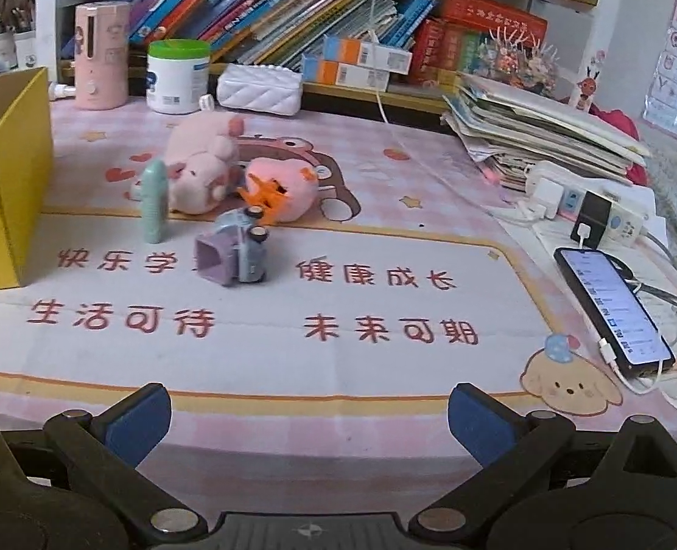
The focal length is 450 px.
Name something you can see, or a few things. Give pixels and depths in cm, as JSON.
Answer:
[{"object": "mint green tube", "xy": [154, 202], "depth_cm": 33.9}, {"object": "power strip", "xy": [623, 226], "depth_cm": 51.1}, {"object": "pink plush pig", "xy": [202, 162], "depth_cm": 38.1}, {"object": "purple toy car", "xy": [235, 254], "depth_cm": 32.2}, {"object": "phone", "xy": [613, 314], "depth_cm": 37.2}]

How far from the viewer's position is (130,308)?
0.299m

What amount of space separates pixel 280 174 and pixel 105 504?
1.174 ft

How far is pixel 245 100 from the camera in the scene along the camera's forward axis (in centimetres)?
62.8

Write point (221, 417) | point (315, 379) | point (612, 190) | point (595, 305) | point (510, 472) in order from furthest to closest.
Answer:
point (612, 190) > point (595, 305) > point (315, 379) > point (221, 417) > point (510, 472)

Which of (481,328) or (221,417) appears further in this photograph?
(481,328)

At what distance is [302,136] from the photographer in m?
0.612

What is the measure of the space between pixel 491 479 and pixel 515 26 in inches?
35.47

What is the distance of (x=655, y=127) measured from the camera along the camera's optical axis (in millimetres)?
1094

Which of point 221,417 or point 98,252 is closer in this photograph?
point 221,417

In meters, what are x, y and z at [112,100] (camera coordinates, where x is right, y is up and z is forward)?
(-0.338, 0.268, 0.591)

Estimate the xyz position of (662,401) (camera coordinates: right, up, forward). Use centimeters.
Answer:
(29.3, -11.1, 32.1)

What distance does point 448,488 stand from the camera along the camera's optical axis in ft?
0.784

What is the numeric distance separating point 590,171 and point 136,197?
0.594 m

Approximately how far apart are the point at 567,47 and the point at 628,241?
0.468 meters

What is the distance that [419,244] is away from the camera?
439mm

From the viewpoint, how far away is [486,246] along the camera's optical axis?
1.527 feet

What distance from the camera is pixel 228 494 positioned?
0.212m
